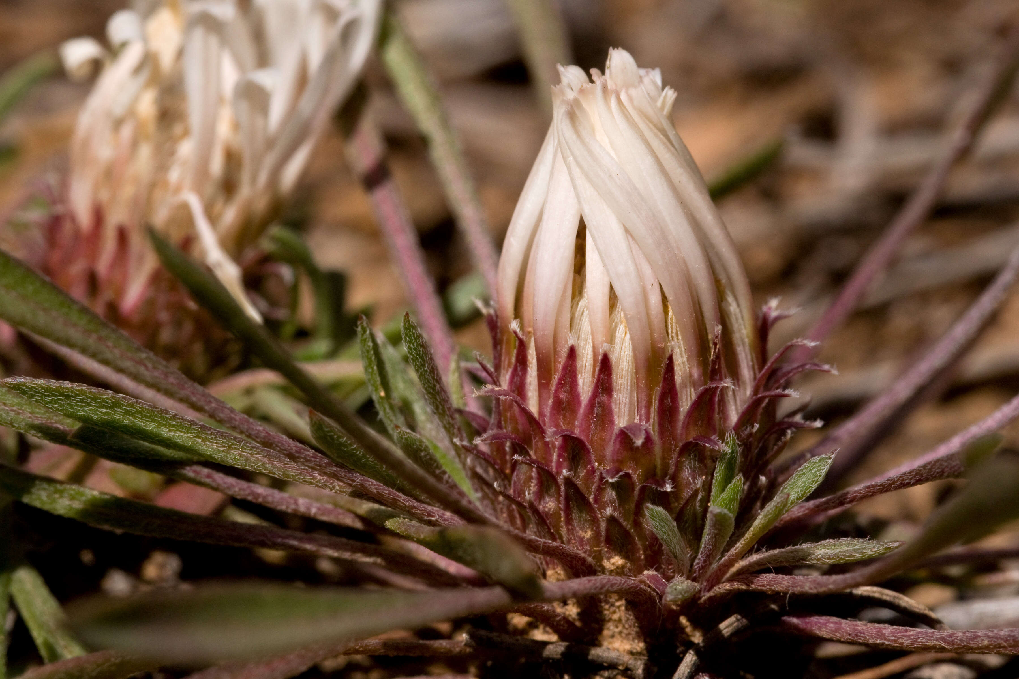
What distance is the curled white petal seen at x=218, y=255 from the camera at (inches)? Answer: 2.7 in
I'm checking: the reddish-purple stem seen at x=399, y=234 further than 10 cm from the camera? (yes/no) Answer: no
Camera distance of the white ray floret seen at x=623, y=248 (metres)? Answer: 0.056 m
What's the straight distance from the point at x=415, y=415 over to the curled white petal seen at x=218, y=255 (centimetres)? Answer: 1.5 cm
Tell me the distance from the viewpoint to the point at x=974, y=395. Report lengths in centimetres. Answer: 10.6 cm
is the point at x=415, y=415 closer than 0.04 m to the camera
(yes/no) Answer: no
